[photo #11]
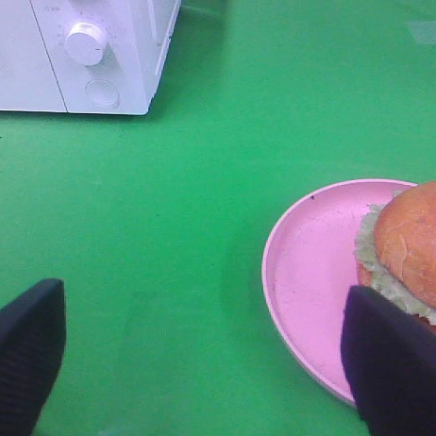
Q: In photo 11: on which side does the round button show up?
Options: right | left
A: left
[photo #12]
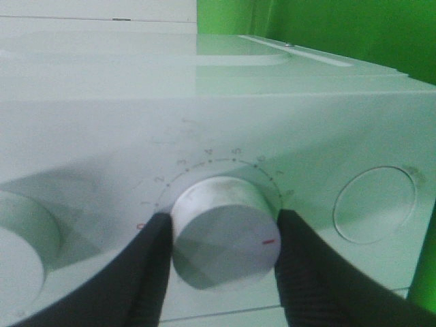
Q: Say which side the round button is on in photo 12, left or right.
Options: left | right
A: right
